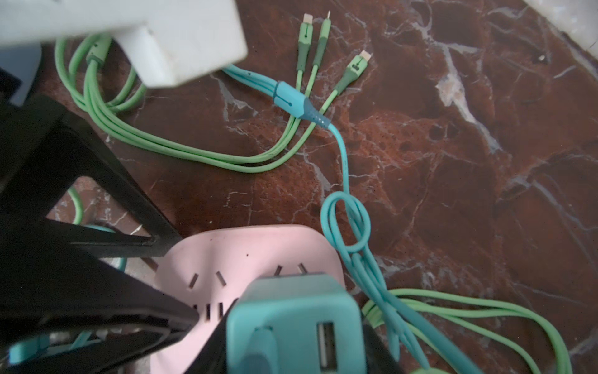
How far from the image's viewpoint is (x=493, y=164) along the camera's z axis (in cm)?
15.2

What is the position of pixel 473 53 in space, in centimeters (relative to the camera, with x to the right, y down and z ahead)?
(14.1, -9.7, 16.2)

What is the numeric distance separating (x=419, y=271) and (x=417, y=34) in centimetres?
16.5

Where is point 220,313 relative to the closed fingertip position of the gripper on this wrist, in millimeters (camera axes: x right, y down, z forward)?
(-33, 7, 9)

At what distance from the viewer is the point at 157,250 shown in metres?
0.128

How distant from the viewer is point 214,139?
0.146 meters

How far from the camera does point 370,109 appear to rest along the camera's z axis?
15.3 cm

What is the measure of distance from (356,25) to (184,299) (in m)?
0.205

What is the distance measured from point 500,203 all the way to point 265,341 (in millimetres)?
181

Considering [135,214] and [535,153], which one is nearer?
[135,214]

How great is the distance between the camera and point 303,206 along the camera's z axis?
0.142 meters

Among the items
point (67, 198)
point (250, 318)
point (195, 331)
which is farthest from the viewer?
point (67, 198)

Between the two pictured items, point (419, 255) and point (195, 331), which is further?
point (419, 255)

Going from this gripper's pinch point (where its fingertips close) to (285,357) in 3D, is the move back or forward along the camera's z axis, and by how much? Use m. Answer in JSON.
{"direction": "back", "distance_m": 0.035}

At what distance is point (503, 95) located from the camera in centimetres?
15.9

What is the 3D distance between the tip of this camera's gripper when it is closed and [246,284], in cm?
2.4

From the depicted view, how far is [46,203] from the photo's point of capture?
0.089 meters

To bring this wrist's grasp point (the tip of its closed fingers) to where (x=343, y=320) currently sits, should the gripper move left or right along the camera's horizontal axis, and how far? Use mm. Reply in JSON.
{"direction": "right", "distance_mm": 16}

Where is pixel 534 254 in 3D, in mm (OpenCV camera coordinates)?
(168, 43, 145)

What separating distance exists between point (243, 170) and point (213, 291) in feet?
0.226

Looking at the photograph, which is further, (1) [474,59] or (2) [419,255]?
(1) [474,59]

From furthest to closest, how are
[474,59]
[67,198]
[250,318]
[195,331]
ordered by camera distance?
[474,59], [67,198], [195,331], [250,318]

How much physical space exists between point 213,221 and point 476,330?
0.181 meters

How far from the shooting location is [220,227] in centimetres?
13.9

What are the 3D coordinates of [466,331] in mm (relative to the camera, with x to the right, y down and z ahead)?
(114, 87, 137)

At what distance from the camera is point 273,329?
2.38 inches

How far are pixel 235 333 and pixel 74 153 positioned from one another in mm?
95
